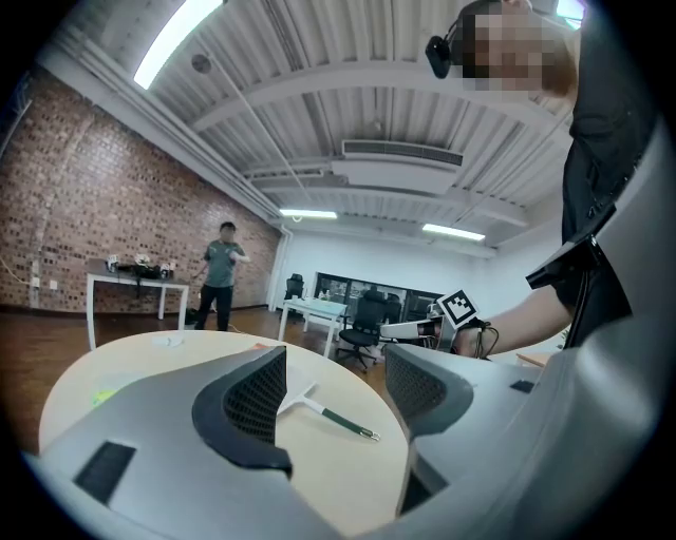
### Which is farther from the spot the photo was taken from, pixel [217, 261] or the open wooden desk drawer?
I can't tell, because I don't see any open wooden desk drawer.

### Find the real distance, not the image one, between pixel [322, 122] and pixel [360, 382].
They're about 2.44 metres apart.

### Which one's further back, pixel [378, 392] or pixel [235, 172]?
Pixel [235, 172], by depth.

